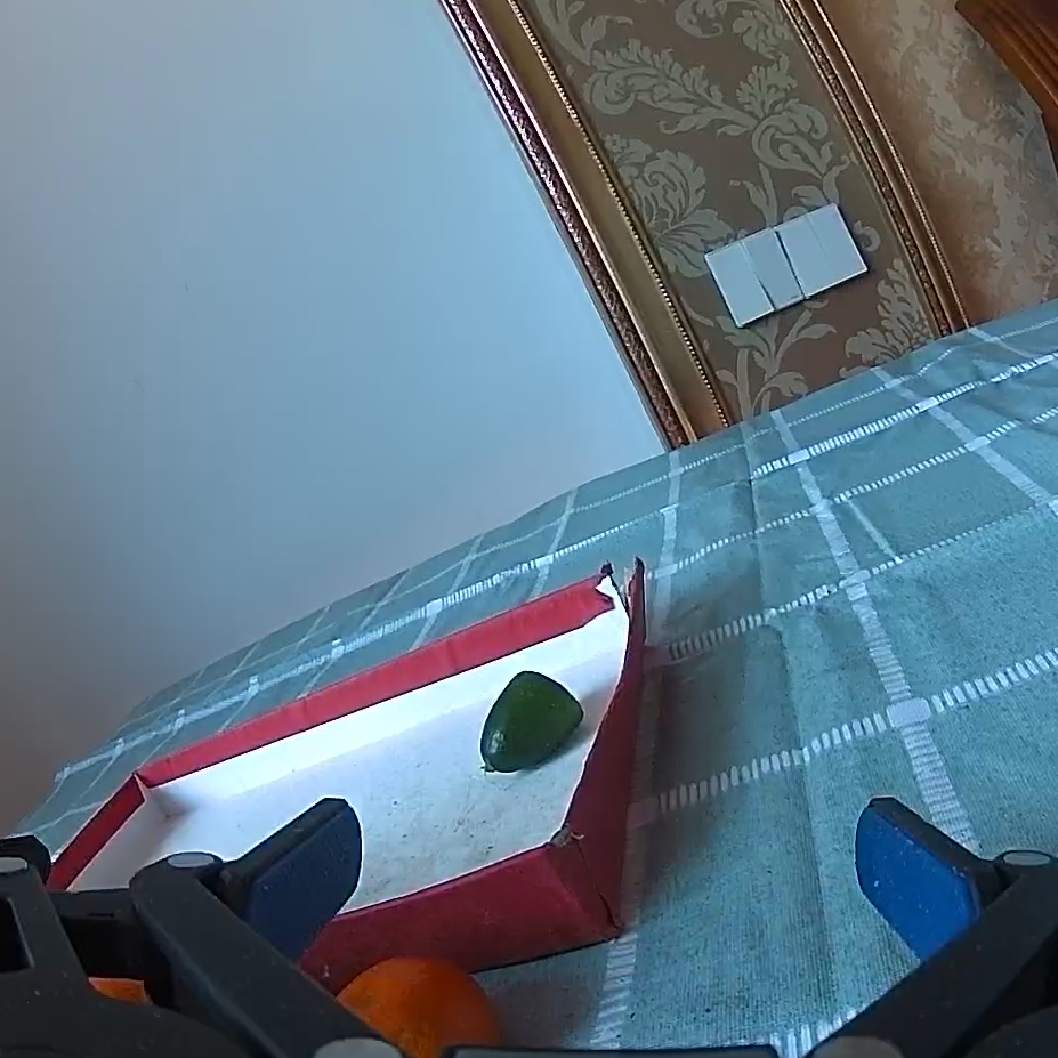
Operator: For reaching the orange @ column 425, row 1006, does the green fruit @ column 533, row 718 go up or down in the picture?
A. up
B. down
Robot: B
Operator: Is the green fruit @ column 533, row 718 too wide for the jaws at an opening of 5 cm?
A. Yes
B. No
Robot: B
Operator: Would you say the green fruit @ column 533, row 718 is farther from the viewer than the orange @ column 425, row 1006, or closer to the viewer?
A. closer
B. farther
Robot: B
